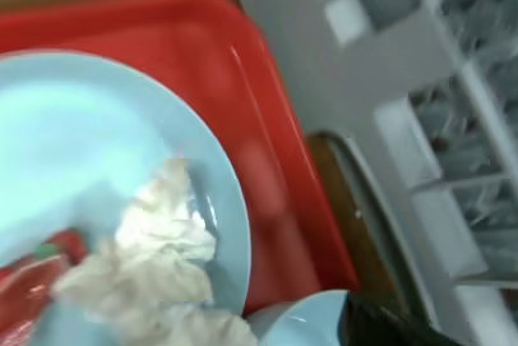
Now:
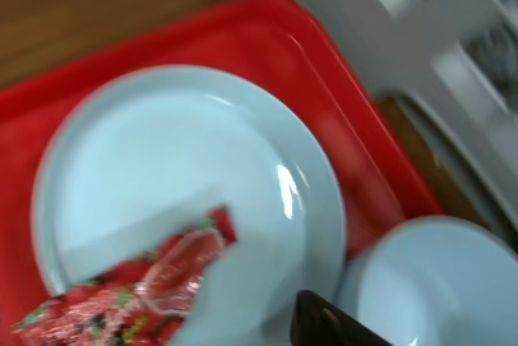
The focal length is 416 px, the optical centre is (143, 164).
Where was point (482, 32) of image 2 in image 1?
[430, 85]
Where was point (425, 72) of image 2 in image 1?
[365, 117]
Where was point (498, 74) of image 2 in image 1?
[435, 134]
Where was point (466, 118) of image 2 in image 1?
[397, 177]
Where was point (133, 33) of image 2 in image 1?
[45, 3]
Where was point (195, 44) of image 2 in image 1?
[119, 32]
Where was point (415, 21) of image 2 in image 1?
[364, 57]
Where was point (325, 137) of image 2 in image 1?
[247, 169]
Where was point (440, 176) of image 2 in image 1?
[359, 233]
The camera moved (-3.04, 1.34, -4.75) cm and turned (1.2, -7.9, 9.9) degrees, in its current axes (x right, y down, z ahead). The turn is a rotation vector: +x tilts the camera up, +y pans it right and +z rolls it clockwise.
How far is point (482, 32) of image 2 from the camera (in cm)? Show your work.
Match in image 1: (430, 85)
Lens distortion: too large to triangulate
Depth by eye ≈ 22.2 cm
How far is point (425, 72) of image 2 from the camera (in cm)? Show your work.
Match in image 1: (365, 117)
Lens distortion: small
Corrected for the turn = (365, 117) rotated by (-1.2, 7.9, -9.9) degrees = (432, 76)
Shift in x = 432 − 425 = 7 px, too small to triangulate
Depth by eye ≈ 25.8 cm
